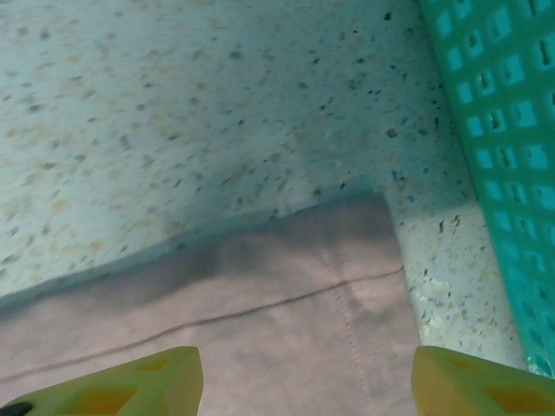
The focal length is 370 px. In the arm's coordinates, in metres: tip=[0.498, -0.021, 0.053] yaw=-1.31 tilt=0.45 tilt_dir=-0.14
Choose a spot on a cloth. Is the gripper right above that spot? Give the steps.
Cloth: at (294, 309)
Where the gripper would land: (287, 322)
Gap right in the image ≈ 0.002 m
Gap up in the image ≈ 0.005 m
Image right, in the arm's axes = (cos(yaw), sin(yaw)) = (cos(-1.31), sin(-1.31)) = (0.258, -0.966)
Image up, in the arm's axes = (-sin(yaw), cos(yaw)) = (0.966, 0.258)
Move = gap right * image right + gap up * image up = 0.002 * (0.258, -0.966) + 0.005 * (0.966, 0.258) = (0.005, -0.001) m
New position = tip + move = (0.498, -0.021) + (0.005, -0.001) = (0.503, -0.022) m
Distance to move = sqrt(0.005^2 + (-0.001)^2) = 0.005 m
Lined up (within 0.02 m)? 0.005 < 0.02, so yes
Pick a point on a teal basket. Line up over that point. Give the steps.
Teal basket: at (519, 60)
Where the gripper would land: (287, 322)
Gap right in the image ≈ 0.050 m
Gap up in the image ≈ 0.074 m
Image right, in the arm's axes = (cos(yaw), sin(yaw)) = (cos(-1.31), sin(-1.31)) = (0.258, -0.966)
Image up, in the arm's axes = (-sin(yaw), cos(yaw)) = (0.966, 0.258)
Move = gap right * image right + gap up * image up = 0.050 * (0.258, -0.966) + 0.074 * (0.966, 0.258) = (0.084, -0.029) m
New position = tip + move = (0.498, -0.021) + (0.084, -0.029) = (0.582, -0.050) m
Distance to move = sqrt(0.084^2 + (-0.029)^2) = 0.089 m
Already lined up (within 0.02 m)? 0.089 >= 0.02, so no
